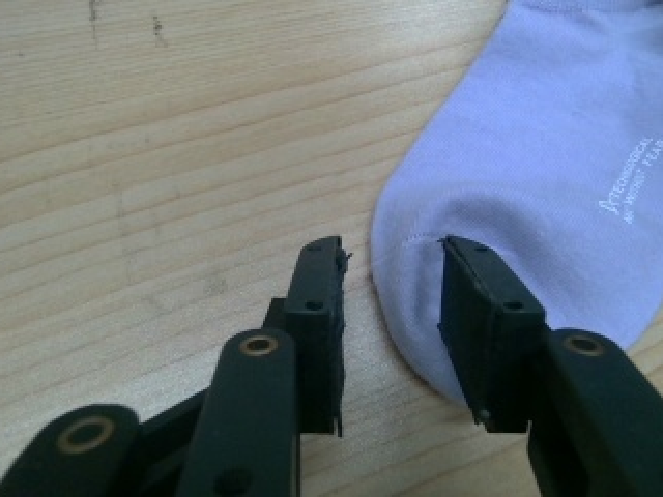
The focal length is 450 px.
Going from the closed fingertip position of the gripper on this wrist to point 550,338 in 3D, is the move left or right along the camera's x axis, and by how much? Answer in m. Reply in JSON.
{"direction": "right", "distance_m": 0.021}

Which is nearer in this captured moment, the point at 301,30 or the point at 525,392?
the point at 525,392

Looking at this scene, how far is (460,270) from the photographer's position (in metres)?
0.09

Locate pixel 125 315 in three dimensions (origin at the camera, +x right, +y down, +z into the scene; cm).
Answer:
(-5.3, 1.7, 11.7)

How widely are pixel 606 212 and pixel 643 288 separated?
0.02 meters

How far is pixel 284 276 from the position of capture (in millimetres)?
123

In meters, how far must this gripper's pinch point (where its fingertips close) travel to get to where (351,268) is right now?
0.01

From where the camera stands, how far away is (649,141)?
0.14m

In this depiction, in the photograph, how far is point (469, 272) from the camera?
0.274ft

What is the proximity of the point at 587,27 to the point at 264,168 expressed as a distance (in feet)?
0.43

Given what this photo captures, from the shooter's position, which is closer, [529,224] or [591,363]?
[591,363]

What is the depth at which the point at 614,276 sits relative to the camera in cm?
10.2

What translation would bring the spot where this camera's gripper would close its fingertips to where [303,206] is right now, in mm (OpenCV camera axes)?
(-21, -20, 19)

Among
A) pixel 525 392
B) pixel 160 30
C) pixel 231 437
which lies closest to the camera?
pixel 231 437

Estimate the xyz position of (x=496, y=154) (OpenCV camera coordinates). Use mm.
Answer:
(47, -27, 128)

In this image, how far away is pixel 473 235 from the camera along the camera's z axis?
4.23 inches

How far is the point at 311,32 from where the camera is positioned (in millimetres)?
163

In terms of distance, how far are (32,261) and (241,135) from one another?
6.8cm

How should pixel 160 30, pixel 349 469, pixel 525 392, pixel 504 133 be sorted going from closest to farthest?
pixel 525 392, pixel 349 469, pixel 504 133, pixel 160 30

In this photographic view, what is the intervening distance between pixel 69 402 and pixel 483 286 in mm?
98

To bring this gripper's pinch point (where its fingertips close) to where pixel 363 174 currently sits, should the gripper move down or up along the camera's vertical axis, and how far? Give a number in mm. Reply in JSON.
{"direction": "up", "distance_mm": 30}

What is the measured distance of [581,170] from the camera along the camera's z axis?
0.409ft

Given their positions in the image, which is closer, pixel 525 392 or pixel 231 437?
pixel 231 437

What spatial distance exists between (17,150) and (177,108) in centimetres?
4.8

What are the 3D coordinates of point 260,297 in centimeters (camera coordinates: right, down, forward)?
(-1.9, 1.3, 12.0)

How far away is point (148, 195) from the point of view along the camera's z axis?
13.2 cm
